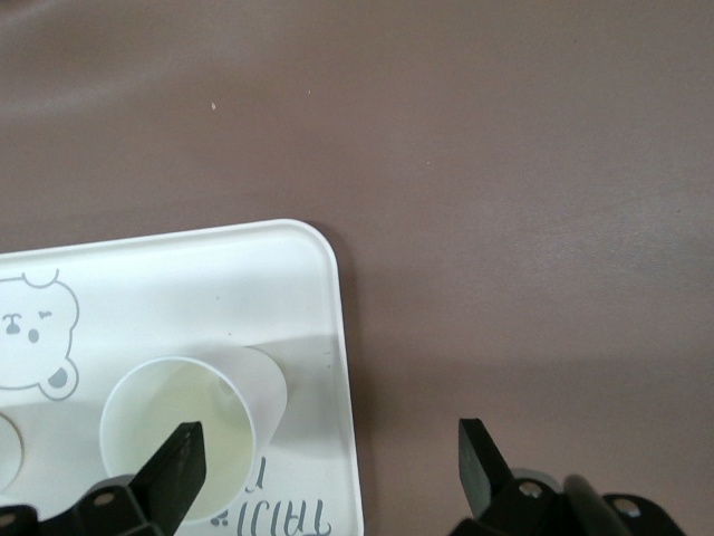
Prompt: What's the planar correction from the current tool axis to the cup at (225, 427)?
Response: 0.075 m to the left / 0.055 m down

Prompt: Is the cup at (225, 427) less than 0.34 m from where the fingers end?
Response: yes

